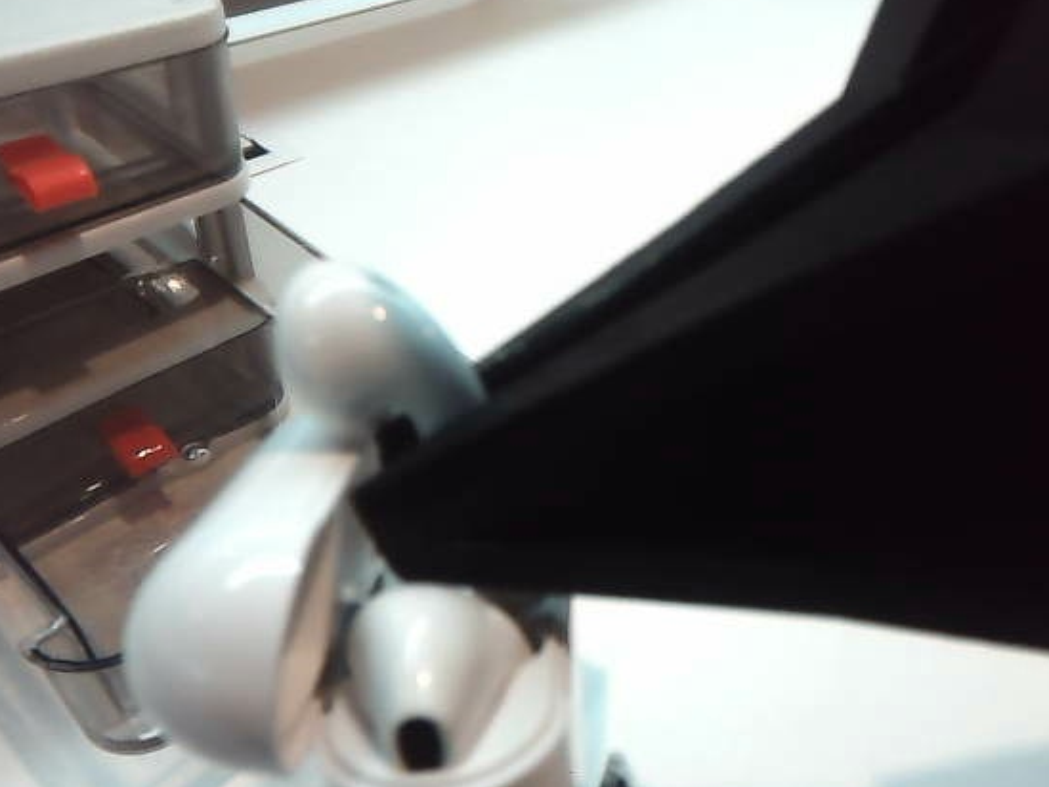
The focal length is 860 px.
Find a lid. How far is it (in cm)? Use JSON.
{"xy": [228, 640], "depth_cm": 6.2}
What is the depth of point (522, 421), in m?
0.069
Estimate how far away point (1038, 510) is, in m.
0.064
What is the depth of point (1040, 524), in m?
0.064
